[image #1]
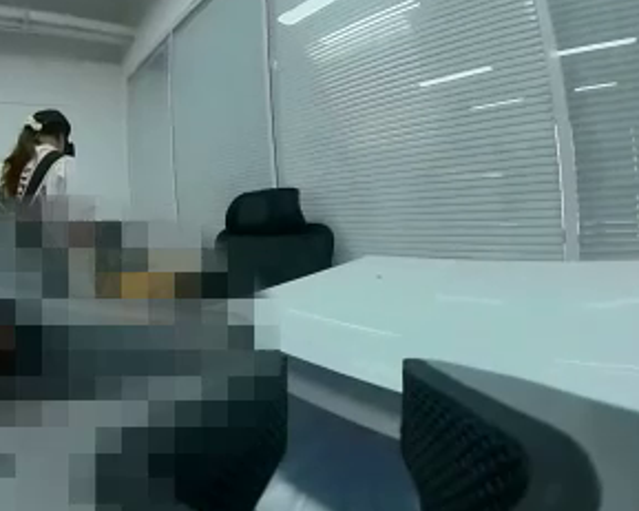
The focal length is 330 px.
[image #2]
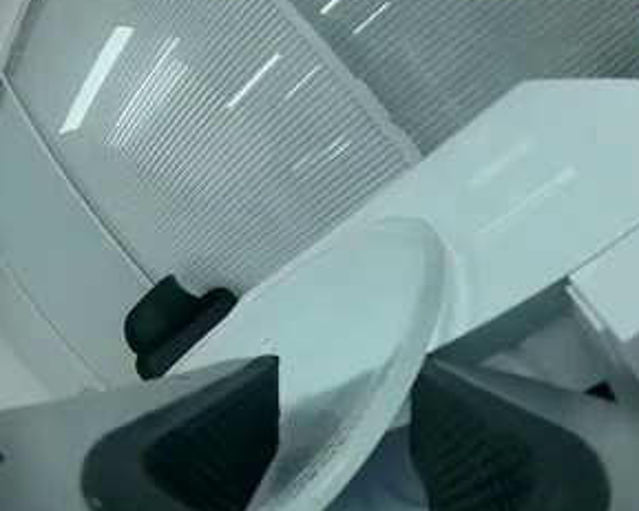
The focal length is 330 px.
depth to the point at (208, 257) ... 113 centimeters
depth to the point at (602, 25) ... 51 centimeters
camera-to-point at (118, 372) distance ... 169 centimeters
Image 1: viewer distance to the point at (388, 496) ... 31 centimeters
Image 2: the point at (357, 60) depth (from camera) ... 72 centimeters
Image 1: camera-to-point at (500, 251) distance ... 81 centimeters
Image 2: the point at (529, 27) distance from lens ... 57 centimeters
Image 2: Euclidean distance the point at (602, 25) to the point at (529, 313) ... 92 centimeters
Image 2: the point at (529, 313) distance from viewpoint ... 10 centimeters
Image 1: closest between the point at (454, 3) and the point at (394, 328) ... the point at (394, 328)
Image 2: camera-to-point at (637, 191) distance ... 7 centimeters
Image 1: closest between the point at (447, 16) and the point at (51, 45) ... the point at (447, 16)
